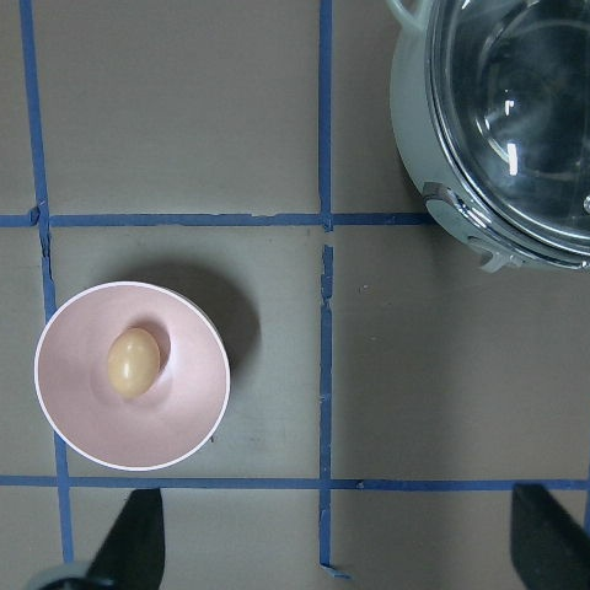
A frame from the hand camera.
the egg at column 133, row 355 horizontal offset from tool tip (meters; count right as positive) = -0.140
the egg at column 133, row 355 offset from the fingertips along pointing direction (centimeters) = 29.7
